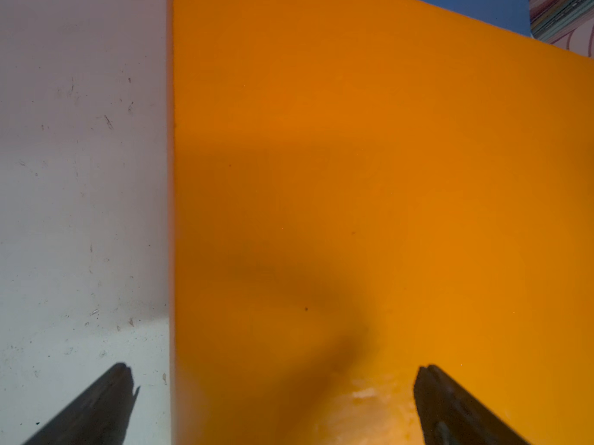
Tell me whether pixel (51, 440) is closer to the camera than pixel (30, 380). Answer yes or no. yes
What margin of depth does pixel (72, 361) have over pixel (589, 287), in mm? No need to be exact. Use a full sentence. Pixel (72, 361) is more remote from the camera than pixel (589, 287) by 84 millimeters.
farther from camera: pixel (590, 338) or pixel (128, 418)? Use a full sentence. Comparing pixel (128, 418) and pixel (590, 338), the more distant object is pixel (590, 338).
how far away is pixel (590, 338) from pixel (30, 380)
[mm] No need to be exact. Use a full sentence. The distance separating pixel (30, 380) and pixel (590, 338) is roughly 403 millimeters.
